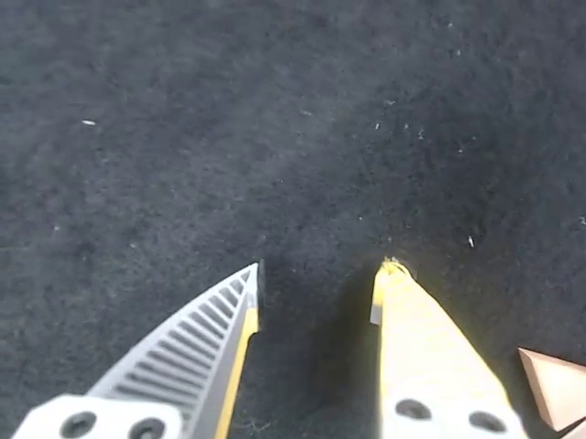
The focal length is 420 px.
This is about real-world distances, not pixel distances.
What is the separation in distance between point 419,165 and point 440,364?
2.51 inches

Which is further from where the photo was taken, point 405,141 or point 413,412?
point 405,141

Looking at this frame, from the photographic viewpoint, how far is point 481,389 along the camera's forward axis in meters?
0.079

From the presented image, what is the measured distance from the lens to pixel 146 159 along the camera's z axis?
118 millimetres

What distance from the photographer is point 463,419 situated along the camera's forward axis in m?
0.071

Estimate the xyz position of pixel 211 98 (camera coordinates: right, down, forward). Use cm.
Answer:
(-2.0, -3.2, 11.7)

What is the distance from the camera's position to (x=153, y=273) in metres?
0.124

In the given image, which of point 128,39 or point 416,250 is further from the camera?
point 416,250

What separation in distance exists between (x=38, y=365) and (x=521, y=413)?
164 millimetres

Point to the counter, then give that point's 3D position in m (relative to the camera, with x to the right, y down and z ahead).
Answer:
[183, 138], at (-0.028, -0.021, 0.118)

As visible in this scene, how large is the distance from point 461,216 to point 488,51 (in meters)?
0.050

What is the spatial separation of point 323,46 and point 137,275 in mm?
85

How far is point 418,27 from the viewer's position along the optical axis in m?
0.120

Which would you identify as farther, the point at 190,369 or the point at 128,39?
the point at 128,39

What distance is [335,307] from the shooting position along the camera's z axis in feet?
0.440

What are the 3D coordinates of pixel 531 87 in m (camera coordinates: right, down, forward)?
(0.076, -0.039, 0.128)

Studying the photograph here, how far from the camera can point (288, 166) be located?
12.3 centimetres

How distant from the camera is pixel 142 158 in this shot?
118 millimetres
